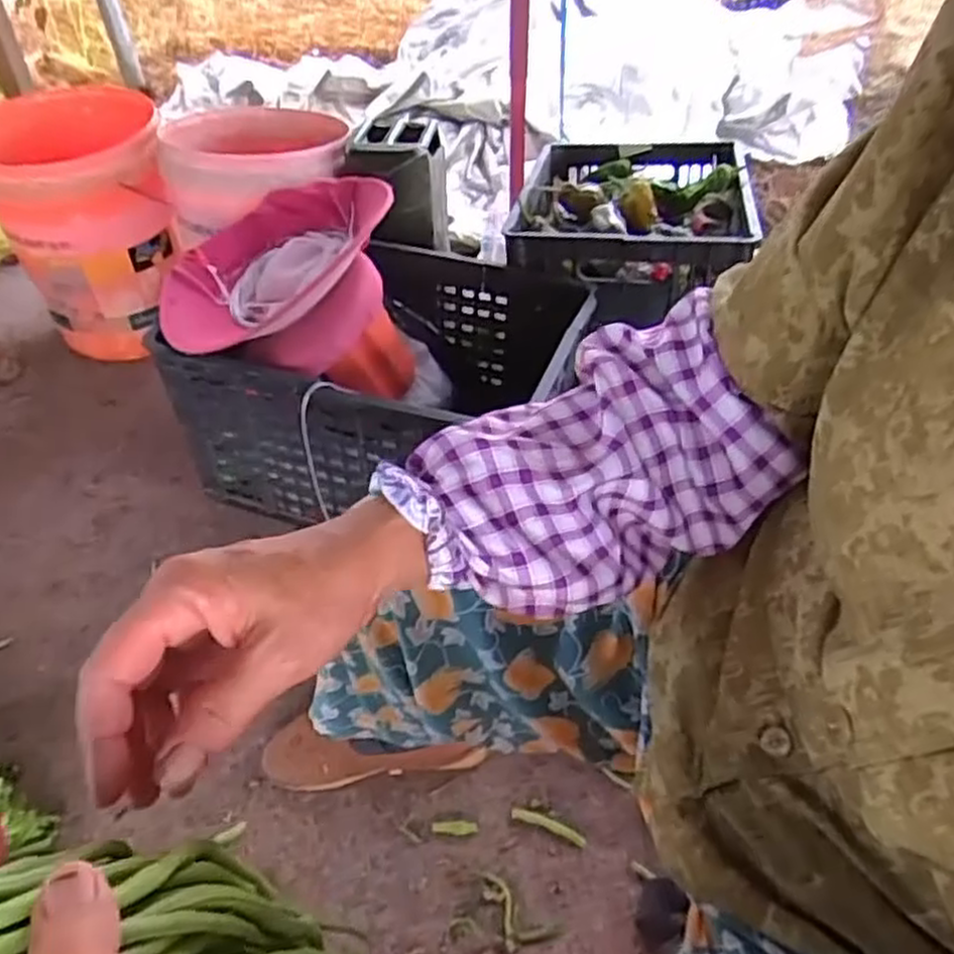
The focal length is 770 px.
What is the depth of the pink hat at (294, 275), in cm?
99.5
